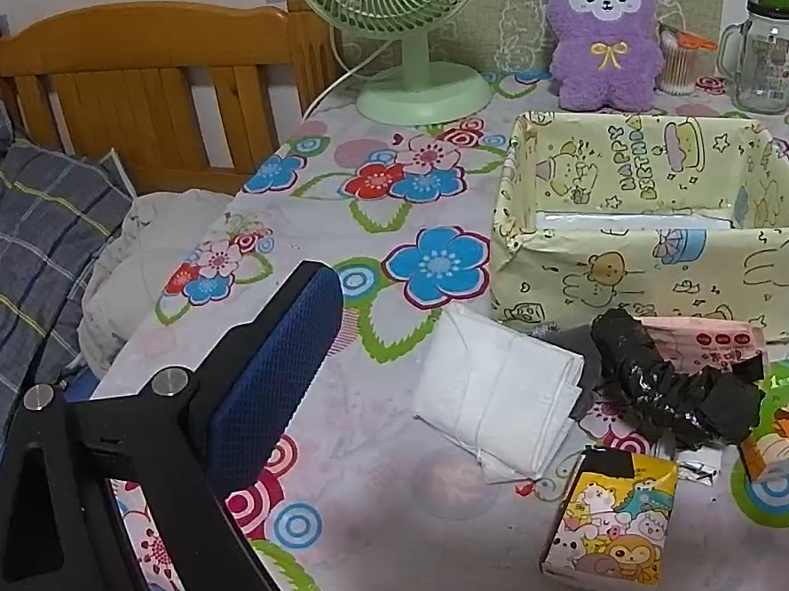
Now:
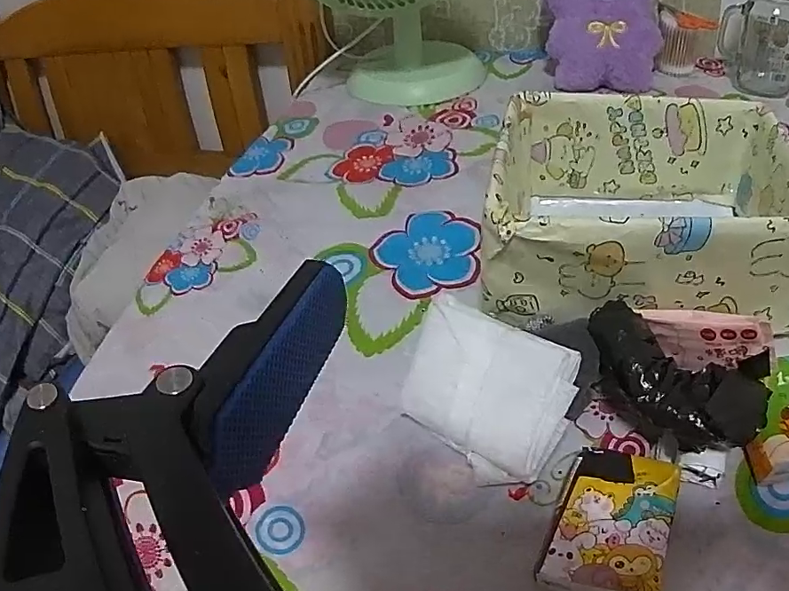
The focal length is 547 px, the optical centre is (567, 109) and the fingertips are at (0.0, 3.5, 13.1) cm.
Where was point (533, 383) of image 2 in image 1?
[539, 386]
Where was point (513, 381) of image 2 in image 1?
[520, 384]
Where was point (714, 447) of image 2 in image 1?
[710, 445]
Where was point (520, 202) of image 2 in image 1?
[526, 217]
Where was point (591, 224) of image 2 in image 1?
[593, 236]
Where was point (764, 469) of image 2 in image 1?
[758, 467]
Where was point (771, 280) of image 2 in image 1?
[764, 289]
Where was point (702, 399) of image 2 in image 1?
[698, 400]
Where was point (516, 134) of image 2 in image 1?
[522, 152]
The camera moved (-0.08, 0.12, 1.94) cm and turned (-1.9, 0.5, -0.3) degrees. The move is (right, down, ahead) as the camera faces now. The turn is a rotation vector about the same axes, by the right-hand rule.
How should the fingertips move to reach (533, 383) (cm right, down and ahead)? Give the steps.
In image 1: (539, 386)
Lens distortion: large, but it mostly cancels out here
With the camera's turn undone = (539, 386) rotated by (1.9, -0.5, 0.3) degrees = (533, 364)
Disparity in y = 364 - 383 = -19 px
Pixels from centre = 364 - 109 = 255 px
Depth = (focal length * move down - pixels from centre * move ahead) / disparity = (547 * 0.12 - 255 * 1.94) / (-19) = (65.64 - 494.7) / (-19) = -429.06 / (-19) = 22.6 cm
Right of the camera ~ -1.5 cm
Down from the camera ~ 12.4 cm
Offset = (right, down, depth) - fingertips = (-1.5, 12.4, 22.6) - (0.0, 3.5, 13.1) = (-1.5, 8.9, 9.5) cm
Between the fingers? no
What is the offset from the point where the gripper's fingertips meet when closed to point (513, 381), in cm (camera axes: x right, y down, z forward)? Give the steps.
In image 1: (520, 384)
Lens distortion: large, but it mostly cancels out here
With the camera's turn undone = (520, 384) rotated by (1.9, -0.5, 0.3) degrees = (515, 362)
Disparity in y = 362 - 381 = -19 px
Pixels from centre = 362 - 109 = 253 px
Depth = (focal length * move down - pixels from centre * move ahead) / disparity = (547 * 0.12 - 253 * 1.94) / (-19) = (65.64 - 490.82) / (-19) = -425.18 / (-19) = 22.4 cm
Right of the camera ~ -2.4 cm
Down from the camera ~ 12.2 cm
Offset = (right, down, depth) - fingertips = (-2.4, 12.2, 22.4) - (0.0, 3.5, 13.1) = (-2.4, 8.7, 9.3) cm
Between the fingers? no
